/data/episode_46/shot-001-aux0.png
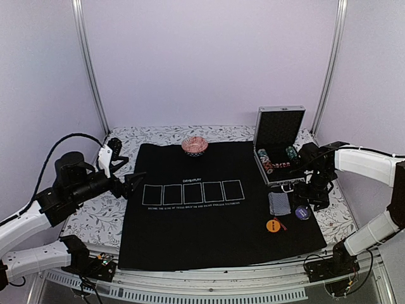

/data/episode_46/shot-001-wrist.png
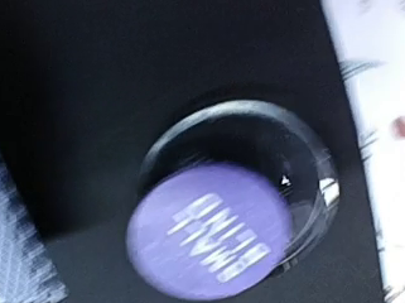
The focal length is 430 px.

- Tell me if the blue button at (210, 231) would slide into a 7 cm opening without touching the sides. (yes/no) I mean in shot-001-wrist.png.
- yes
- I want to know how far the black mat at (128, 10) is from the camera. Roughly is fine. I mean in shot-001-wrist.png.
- 11 cm
